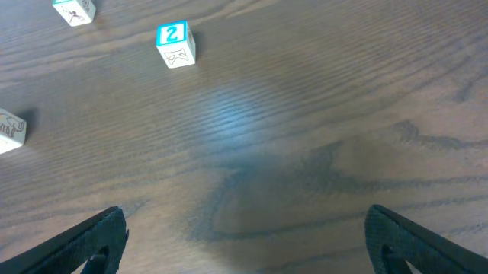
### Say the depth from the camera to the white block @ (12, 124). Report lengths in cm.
23.0

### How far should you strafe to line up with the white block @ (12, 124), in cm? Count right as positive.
-21.6

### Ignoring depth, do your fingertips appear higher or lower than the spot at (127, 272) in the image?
higher

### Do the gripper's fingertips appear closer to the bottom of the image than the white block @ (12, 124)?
yes

